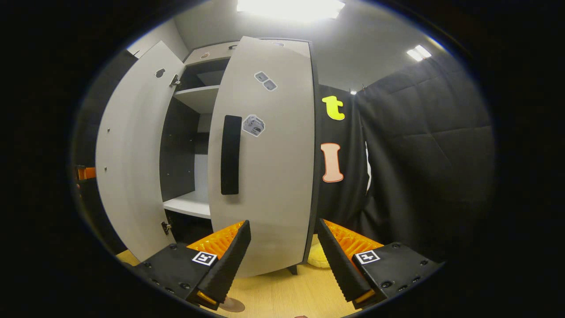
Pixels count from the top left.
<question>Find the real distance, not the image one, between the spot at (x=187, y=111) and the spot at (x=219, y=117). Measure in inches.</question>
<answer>15.2</answer>
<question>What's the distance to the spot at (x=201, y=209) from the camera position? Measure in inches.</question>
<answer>15.2</answer>
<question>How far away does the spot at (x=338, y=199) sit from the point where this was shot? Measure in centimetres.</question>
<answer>93.5</answer>
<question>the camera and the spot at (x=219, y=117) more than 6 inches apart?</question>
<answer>Yes.</answer>
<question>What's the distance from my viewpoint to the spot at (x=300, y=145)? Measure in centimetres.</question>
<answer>32.2</answer>
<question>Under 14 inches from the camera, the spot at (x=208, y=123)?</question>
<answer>No.</answer>
